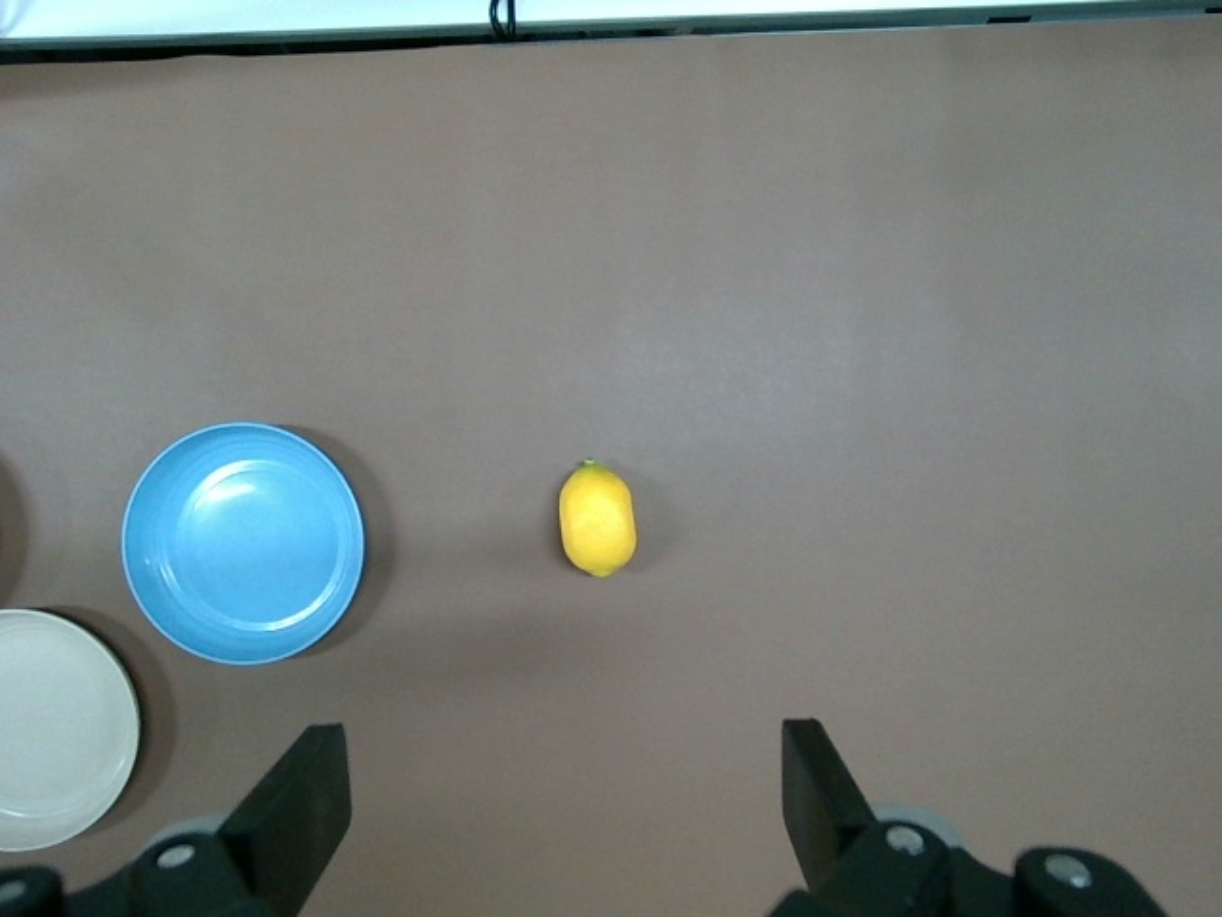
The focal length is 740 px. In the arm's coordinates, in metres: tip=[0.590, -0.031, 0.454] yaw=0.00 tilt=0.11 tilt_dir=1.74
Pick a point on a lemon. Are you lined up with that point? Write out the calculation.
Lemon: pixel (596, 518)
Spot straight below the gripper: (606, 536)
Gap right in the picture: about -0.007 m
Gap up in the picture: about 0.014 m
Picture right, in the arm's axes = (cos(yaw), sin(yaw)) = (cos(0.00), sin(0.00)) = (1.000, 0.000)
Picture up, in the arm's axes = (-sin(yaw), cos(yaw)) = (0.000, 1.000)
Move = gap right * picture right + gap up * picture up = -0.007 * (1.000, 0.000) + 0.014 * (0.000, 1.000) = (-0.007, 0.014) m
New position = tip + move = (0.590, -0.031) + (-0.007, 0.014) = (0.583, -0.017) m
Length of the move = sqrt((-0.007)^2 + 0.014^2) = 0.016 m
Lined up (within 0.02 m)? 0.016 < 0.02, so yes
